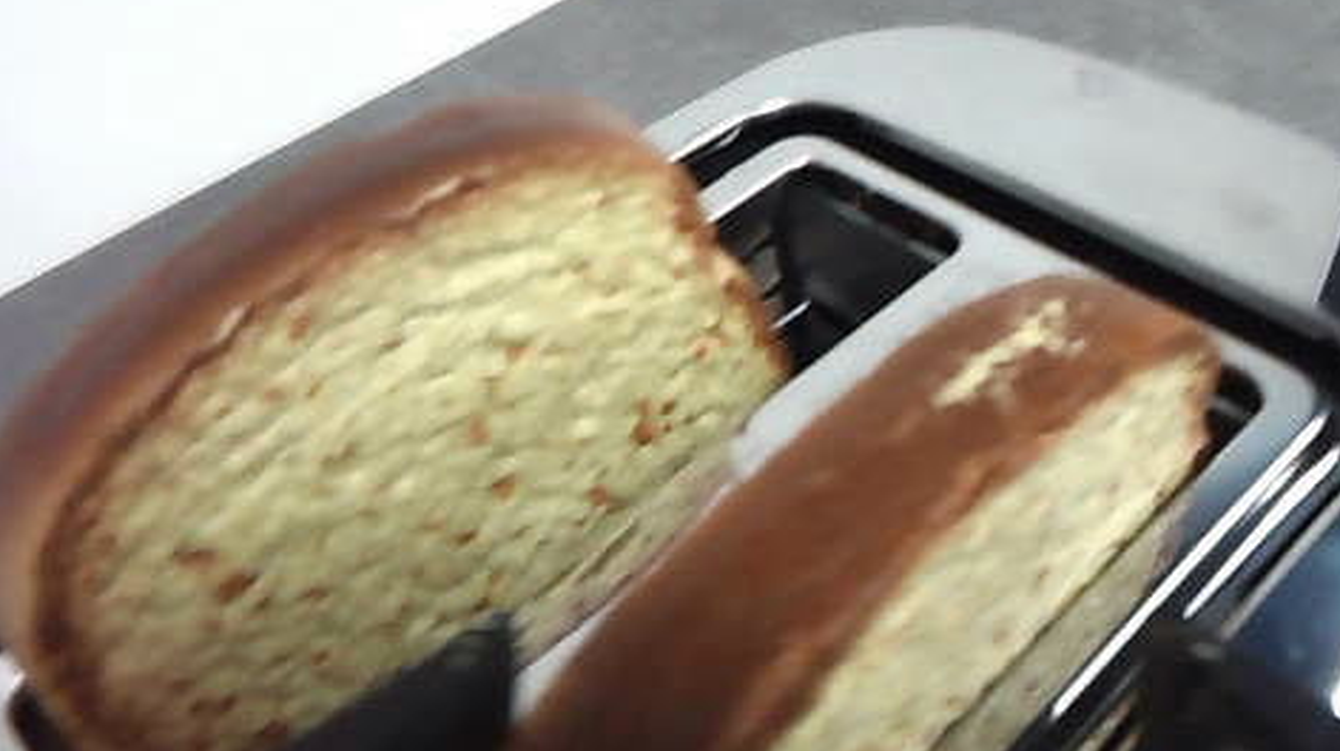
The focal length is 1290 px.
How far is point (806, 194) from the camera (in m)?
0.224
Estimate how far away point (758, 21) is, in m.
0.616
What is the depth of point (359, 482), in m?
0.162
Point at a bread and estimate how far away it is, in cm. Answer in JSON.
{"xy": [416, 399], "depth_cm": 16.4}
